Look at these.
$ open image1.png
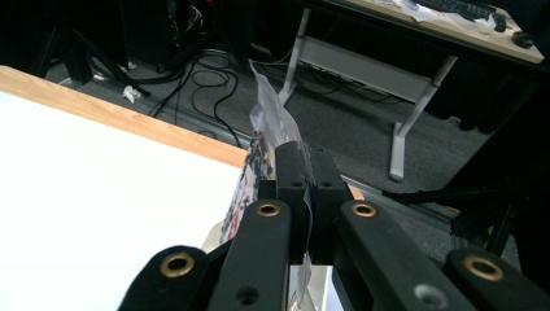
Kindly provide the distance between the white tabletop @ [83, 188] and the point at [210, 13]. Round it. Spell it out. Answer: one hundred sixty-six centimetres
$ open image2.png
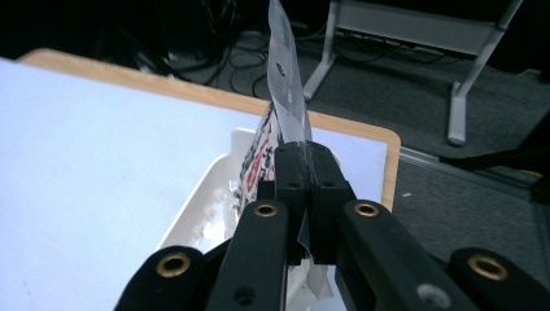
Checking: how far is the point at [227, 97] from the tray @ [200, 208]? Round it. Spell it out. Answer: twenty-six centimetres
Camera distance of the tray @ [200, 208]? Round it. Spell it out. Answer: thirty-one centimetres
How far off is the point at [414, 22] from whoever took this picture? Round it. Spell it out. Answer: one hundred thirty-two centimetres
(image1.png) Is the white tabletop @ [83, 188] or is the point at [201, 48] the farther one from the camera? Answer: the point at [201, 48]
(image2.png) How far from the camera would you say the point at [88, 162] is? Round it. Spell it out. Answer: thirty-nine centimetres
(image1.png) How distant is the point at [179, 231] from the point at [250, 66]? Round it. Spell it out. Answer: one hundred sixty-four centimetres
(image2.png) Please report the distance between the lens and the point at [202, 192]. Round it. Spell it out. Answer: thirty-one centimetres
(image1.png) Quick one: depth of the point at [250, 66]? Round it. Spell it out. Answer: one hundred eighty-eight centimetres
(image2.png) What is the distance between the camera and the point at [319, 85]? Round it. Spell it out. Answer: one hundred fifty-three centimetres
